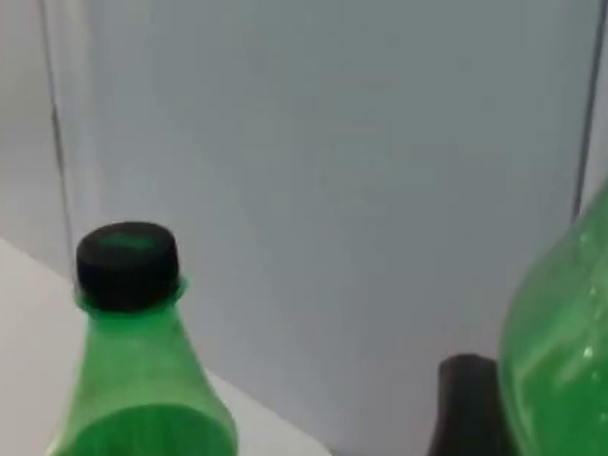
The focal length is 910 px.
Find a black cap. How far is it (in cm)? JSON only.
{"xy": [127, 263], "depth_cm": 26.8}
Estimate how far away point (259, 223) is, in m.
0.53
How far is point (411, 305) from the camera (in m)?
0.46
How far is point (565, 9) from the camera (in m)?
0.36
